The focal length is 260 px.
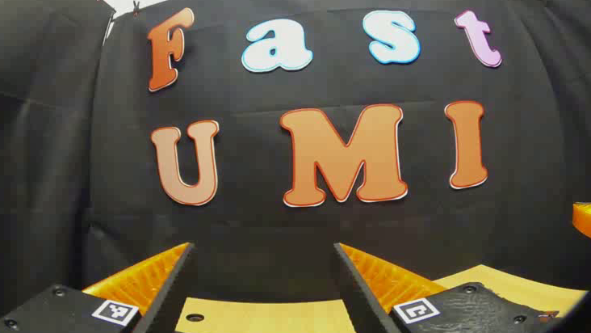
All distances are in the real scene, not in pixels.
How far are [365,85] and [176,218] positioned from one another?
2.767 feet

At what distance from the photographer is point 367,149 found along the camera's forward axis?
2.532 feet

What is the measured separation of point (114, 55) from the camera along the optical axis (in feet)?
2.937

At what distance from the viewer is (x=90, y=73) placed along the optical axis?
3.030 ft

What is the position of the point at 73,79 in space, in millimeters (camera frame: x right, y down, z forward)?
(-1046, -436, 818)

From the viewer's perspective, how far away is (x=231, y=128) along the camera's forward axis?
831 mm

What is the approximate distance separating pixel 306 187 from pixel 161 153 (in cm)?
54.5

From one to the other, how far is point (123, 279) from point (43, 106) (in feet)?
3.694

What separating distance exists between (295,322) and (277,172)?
0.582m

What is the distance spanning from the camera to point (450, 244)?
0.803 m

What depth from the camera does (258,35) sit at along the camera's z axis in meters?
0.844

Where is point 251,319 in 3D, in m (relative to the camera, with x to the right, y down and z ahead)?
(-0.124, 0.601, 0.732)

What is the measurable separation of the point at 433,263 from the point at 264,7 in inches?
51.31

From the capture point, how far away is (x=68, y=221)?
2.388ft

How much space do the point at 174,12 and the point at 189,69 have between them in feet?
1.339

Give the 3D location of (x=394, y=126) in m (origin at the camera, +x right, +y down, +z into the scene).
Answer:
(0.315, -0.134, 0.767)

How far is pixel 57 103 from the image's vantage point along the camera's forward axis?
729mm

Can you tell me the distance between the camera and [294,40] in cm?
83.2
